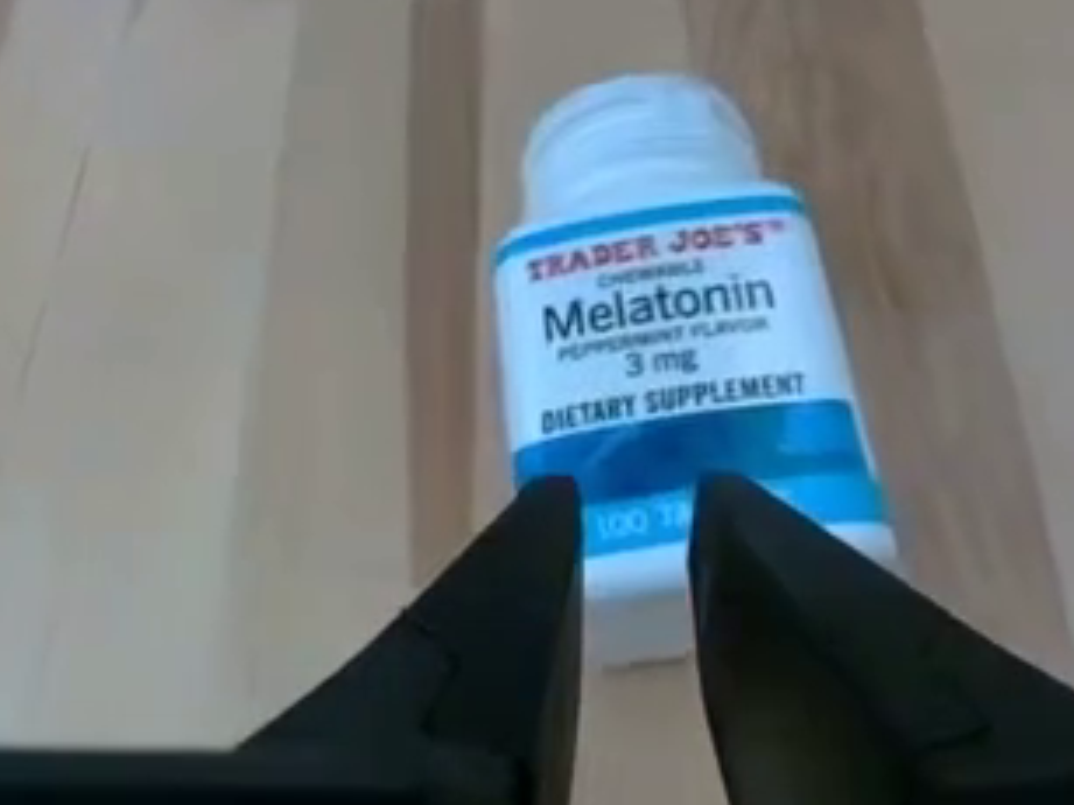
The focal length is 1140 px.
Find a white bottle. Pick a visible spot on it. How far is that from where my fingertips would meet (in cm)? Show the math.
Where the fingertips would meet: pixel (652, 524), depth: about 10.9 cm
White bottle: pixel (676, 376), depth: about 15.3 cm
Ahead = object depth - fingertip depth = 15.3 - 10.9 = 4.4 cm
Right of the fingertips: about 0.8 cm
Down from the fingertips: about -1.2 cm
Straight-line distance = sqrt(ahead^2 + right^2 + down^2) = sqrt(4.4^2 + 0.8^2 + (-1.2)^2) = 4.6 cm
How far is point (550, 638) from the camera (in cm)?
7.1
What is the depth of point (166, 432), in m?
0.209
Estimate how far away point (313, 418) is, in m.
0.206
